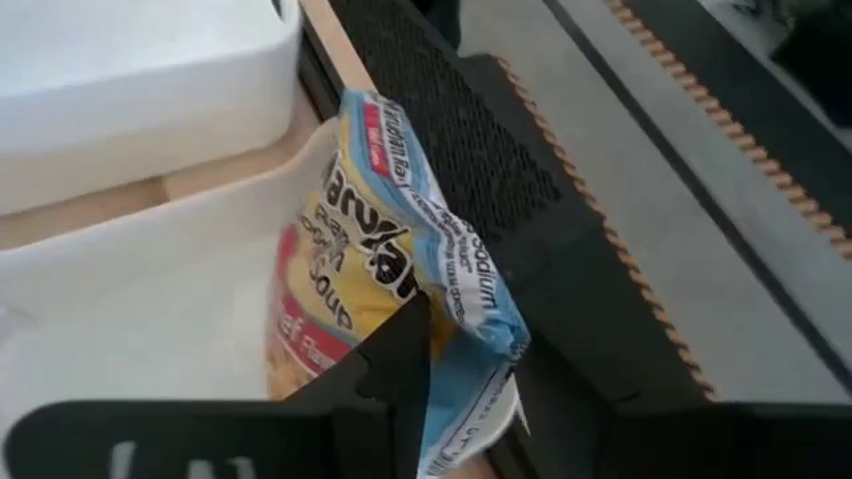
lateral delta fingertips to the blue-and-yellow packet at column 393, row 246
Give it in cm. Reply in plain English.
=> The off-center distance of the blue-and-yellow packet at column 393, row 246 from the gripper centerline is 2.1 cm to the left.
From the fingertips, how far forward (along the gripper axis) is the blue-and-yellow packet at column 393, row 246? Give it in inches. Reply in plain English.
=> The forward offset of the blue-and-yellow packet at column 393, row 246 from the gripper's fingertips along the gripper's axis is 0.4 in.
